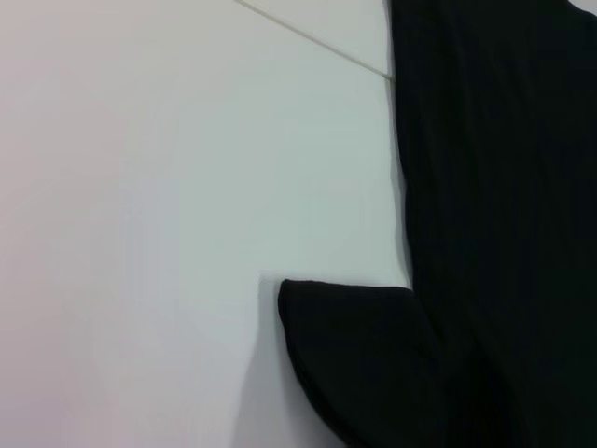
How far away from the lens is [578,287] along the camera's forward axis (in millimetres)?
333

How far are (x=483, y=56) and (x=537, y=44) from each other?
101mm

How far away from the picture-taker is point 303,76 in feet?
1.038

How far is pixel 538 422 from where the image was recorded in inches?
10.38

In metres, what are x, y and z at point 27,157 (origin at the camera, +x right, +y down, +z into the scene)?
(-0.096, -0.025, 0.207)

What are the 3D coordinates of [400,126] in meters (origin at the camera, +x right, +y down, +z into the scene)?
(0.064, -0.060, 0.338)

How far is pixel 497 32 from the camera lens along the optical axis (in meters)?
0.465

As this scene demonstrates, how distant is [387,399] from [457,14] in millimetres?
331

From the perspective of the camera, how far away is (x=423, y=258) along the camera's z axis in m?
0.287

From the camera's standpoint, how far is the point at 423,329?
0.261m

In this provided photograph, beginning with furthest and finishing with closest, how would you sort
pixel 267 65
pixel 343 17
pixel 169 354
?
pixel 343 17, pixel 267 65, pixel 169 354

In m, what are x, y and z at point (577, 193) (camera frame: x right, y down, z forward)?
(0.197, -0.023, 0.395)

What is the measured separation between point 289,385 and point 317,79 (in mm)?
179

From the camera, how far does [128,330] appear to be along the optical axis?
0.194 m

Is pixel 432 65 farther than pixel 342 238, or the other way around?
pixel 432 65

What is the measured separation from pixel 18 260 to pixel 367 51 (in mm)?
253

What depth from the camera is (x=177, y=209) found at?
22.9 centimetres

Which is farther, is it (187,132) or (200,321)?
(187,132)

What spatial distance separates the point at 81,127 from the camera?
0.226 metres

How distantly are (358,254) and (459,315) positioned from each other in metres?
0.059

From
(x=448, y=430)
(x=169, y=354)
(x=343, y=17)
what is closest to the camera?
(x=169, y=354)

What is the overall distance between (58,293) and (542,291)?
0.820 ft

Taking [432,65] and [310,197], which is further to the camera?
[432,65]
